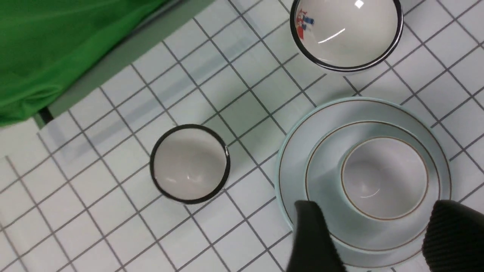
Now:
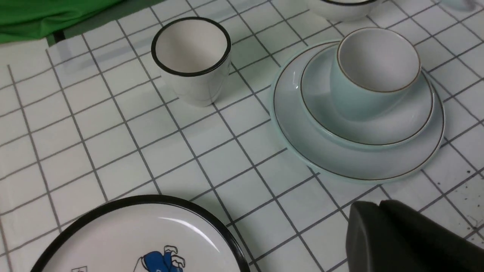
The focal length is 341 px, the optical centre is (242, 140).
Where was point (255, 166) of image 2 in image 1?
[268, 249]
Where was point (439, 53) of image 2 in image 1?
[452, 95]
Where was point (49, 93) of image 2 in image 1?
[57, 186]
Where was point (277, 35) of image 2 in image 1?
[275, 87]
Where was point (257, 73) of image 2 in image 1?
[259, 139]
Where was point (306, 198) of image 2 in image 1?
out of view
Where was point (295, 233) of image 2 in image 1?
out of view
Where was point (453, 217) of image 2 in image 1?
out of view
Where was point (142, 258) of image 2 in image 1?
out of view
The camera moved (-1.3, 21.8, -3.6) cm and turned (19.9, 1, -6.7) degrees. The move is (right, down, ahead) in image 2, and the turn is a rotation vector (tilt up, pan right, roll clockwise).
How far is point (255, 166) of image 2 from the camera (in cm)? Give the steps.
In image 1: (268, 249)
Lens distortion: small
Corrected for the turn = (268, 249) rotated by (-19.9, -1, 6.7) degrees = (243, 405)
Shift in y = 405 - 166 = 239 px
Pixels from centre = 405 - 140 = 265 px
Depth = (focal length * move down - pixels from centre * move ahead) / shift = (341 * 21.8 - 265 * (-3.6)) / 239 = (7433.8 - (-954)) / 239 = 8387.8 / 239 = 35.1 cm
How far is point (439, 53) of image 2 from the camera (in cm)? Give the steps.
In image 1: (452, 95)
Lens distortion: small
Corrected for the turn = (452, 95) rotated by (-19.9, -1, 6.7) degrees = (446, 240)
Shift in y = 240 - 53 = 187 px
Pixels from centre = 240 - 140 = 100 px
Depth = (focal length * move down - pixels from centre * move ahead) / shift = (341 * 21.8 - 100 * (-3.6)) / 187 = (7433.8 - (-360)) / 187 = 7793.8 / 187 = 41.7 cm
